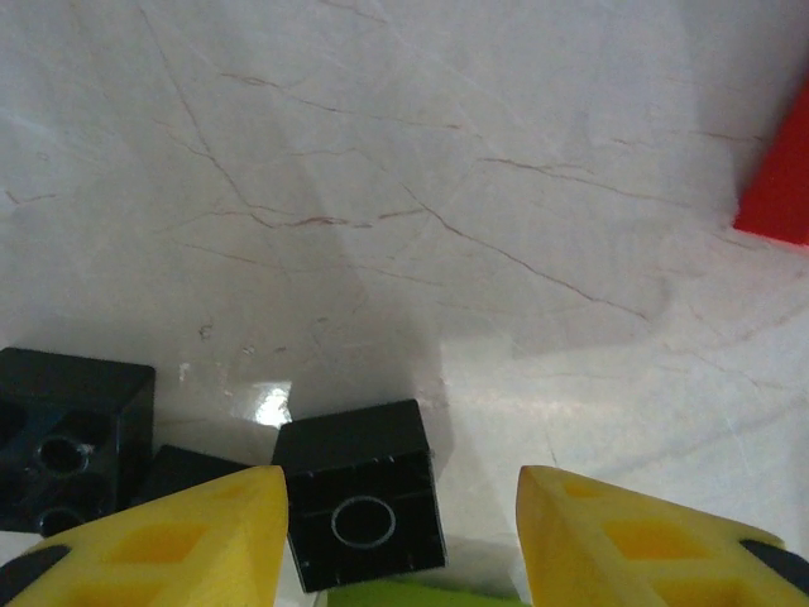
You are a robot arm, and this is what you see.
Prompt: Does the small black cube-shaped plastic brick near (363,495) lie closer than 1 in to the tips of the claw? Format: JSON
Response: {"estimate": true}

